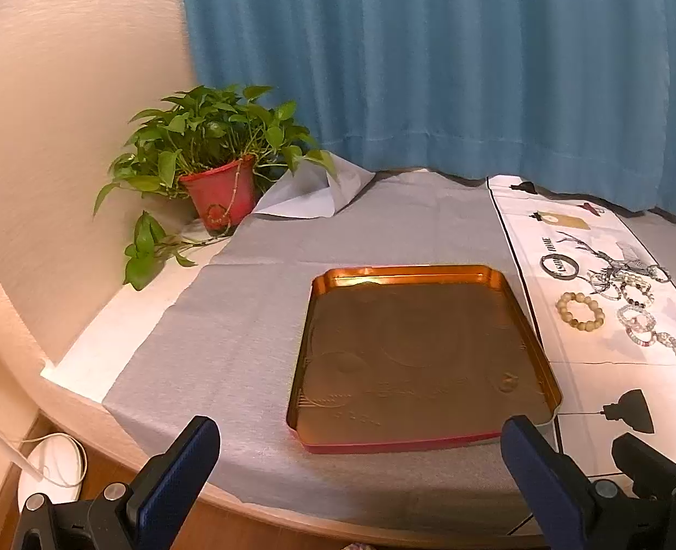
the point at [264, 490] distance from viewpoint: 0.290 metres
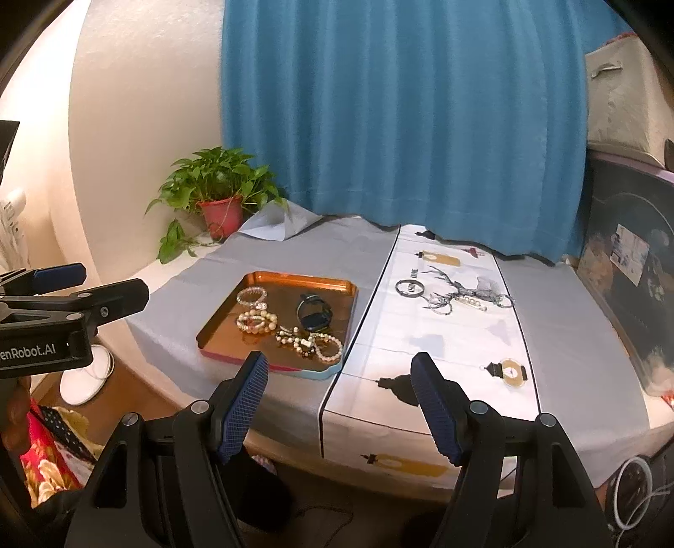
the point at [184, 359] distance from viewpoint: 0.379 metres
